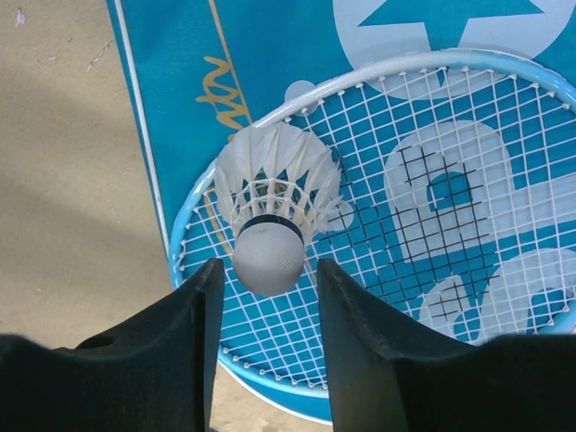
Input: Report the depth value at the spot at pixel (x=303, y=131). Round it.
Output: 7 inches
Input: The spot at pixel (x=368, y=276) or the spot at pixel (x=364, y=90): which one is nearer the camera?
Output: the spot at pixel (x=364, y=90)
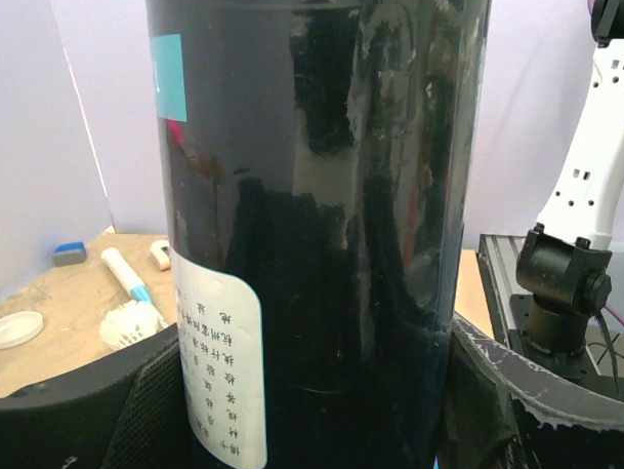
Input: Report the depth value at the spot at pixel (x=582, y=273). Round it.
Output: 16 inches
Input: The spot at pixel (x=611, y=319) or the spot at pixel (x=535, y=161): which one is nearer the camera?
Output: the spot at pixel (x=611, y=319)
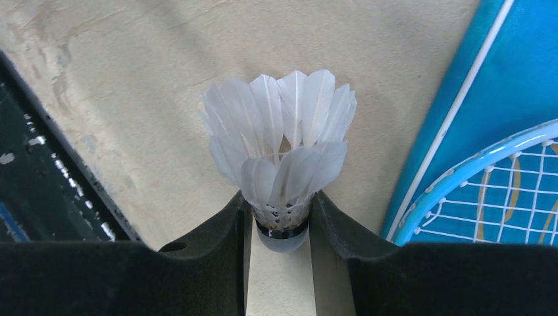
Input: Report the depth value at the spot at pixel (x=543, y=103). Round it.
Output: 5 inches
Input: The spot at pixel (x=286, y=241) or the spot at pixel (x=202, y=179): which one is nearer the camera?
Output: the spot at pixel (x=286, y=241)
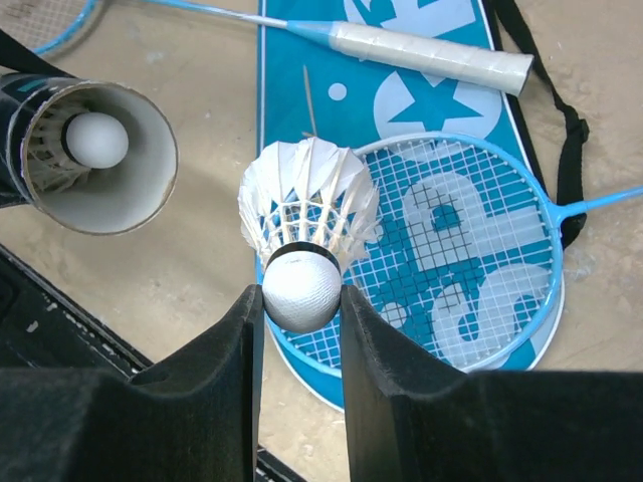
Input: Report the depth value at the spot at pixel (x=578, y=322). Round it.
Output: 14 inches
Input: The spot at pixel (x=108, y=223) or the spot at pixel (x=281, y=430): which one is nearer the camera?
Output: the spot at pixel (x=108, y=223)
